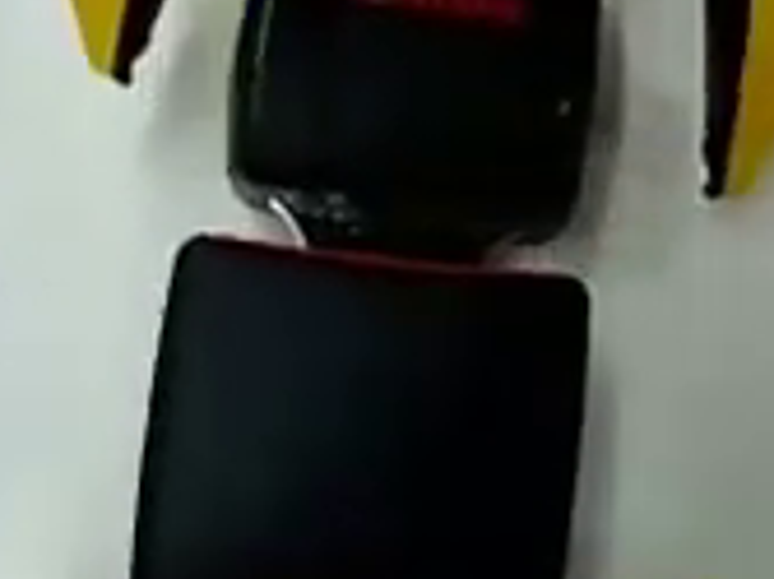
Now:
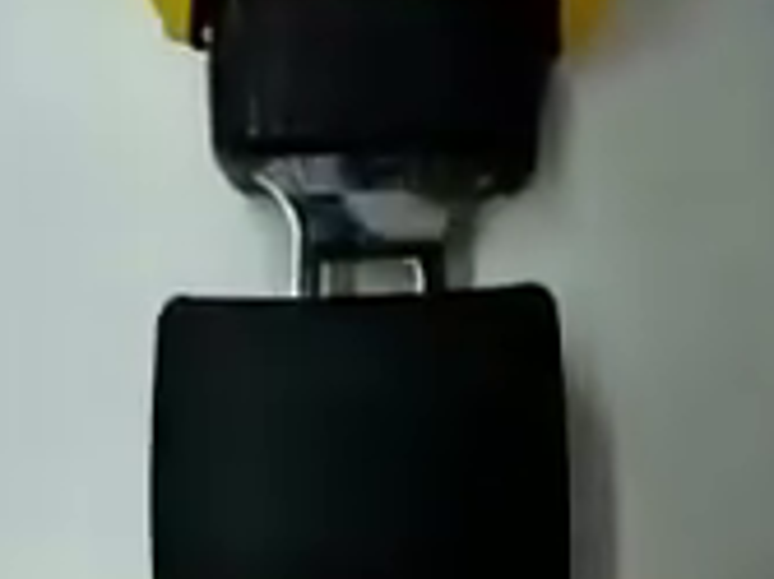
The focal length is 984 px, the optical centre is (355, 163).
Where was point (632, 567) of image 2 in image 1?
out of view
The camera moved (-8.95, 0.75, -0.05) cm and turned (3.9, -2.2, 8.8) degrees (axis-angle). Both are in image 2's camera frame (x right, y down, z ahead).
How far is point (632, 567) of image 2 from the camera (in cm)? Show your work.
Match in image 1: out of view, so can't triangulate
Depth ~ 12.5 cm
